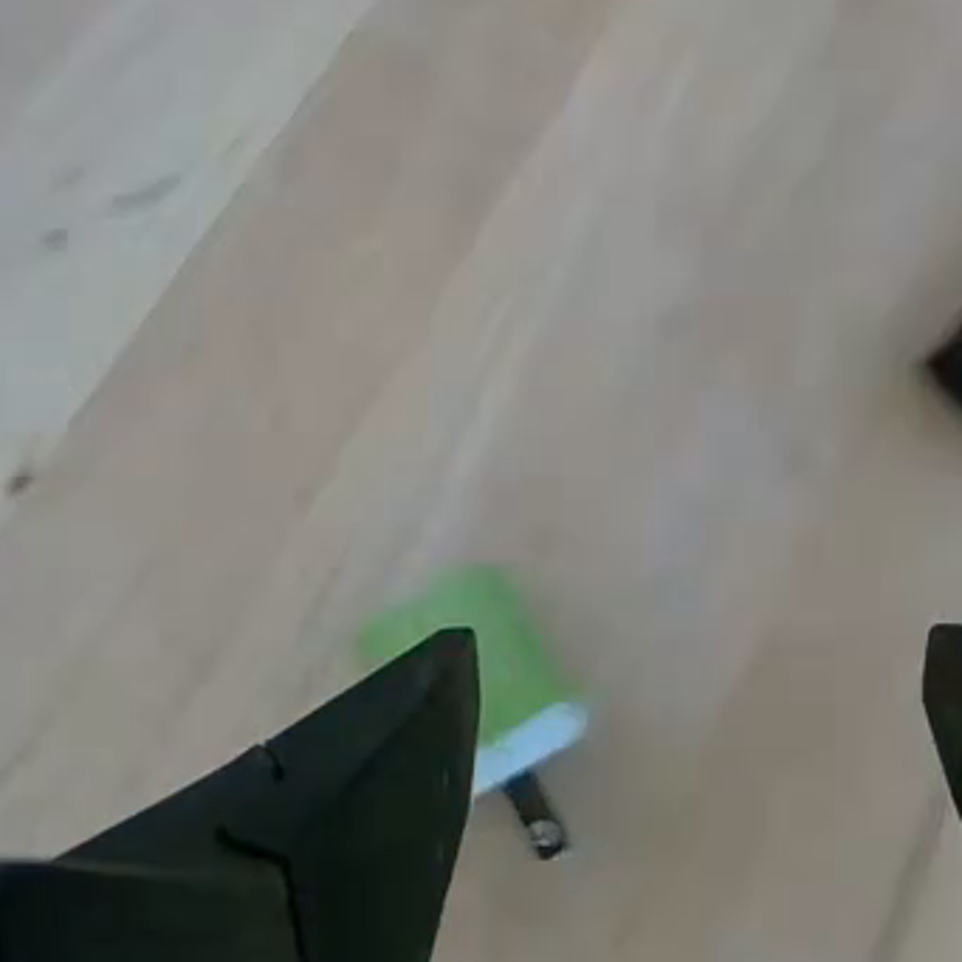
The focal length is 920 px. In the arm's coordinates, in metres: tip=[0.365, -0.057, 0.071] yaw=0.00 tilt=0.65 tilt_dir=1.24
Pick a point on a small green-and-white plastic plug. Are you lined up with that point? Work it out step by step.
Small green-and-white plastic plug: pixel (517, 658)
Spot straight below the gripper: (581, 688)
Offset right in the image ≈ -0.016 m
Offset up in the image ≈ 0.003 m
Image right, in the arm's axes = (cos(yaw), sin(yaw)) = (cos(0.00), sin(0.00)) = (1.000, 0.000)
Image up, in the arm's axes = (-sin(yaw), cos(yaw)) = (0.000, 1.000)
Move = offset right × image right + offset up × image up = -0.016 × (1.000, 0.000) + 0.003 × (0.000, 1.000) = (-0.016, 0.003) m
Goal = tip + move = (0.365, -0.057) + (-0.016, 0.003) = (0.349, -0.054) m
Distance to move = √((-0.016)² + 0.003²) = 0.016 m
Lined up (within 0.02 m)? 0.016 < 0.02, so yes
